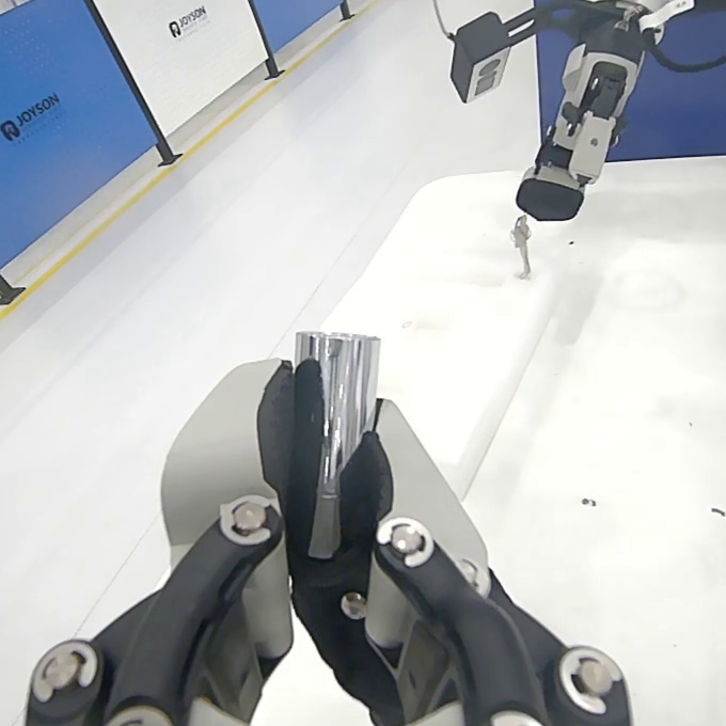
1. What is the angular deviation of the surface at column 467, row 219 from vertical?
approximately 90 degrees
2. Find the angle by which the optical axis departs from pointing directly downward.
approximately 50 degrees
